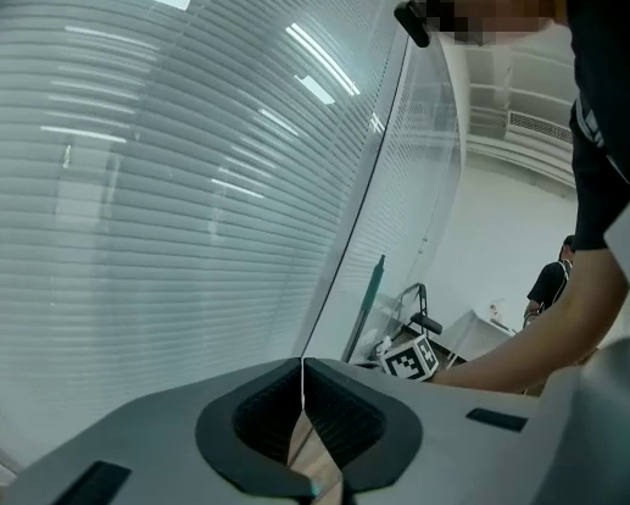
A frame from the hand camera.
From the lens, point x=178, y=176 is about 8.2 inches away.
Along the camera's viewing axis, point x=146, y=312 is 8.6 inches out.
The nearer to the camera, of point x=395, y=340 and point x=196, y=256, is point x=196, y=256.
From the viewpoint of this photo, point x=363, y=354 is 46.7 inches away.
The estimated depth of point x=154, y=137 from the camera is 6.6 inches.
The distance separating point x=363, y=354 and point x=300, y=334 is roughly 35.0 inches.
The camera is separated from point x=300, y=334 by 21.5 inches.
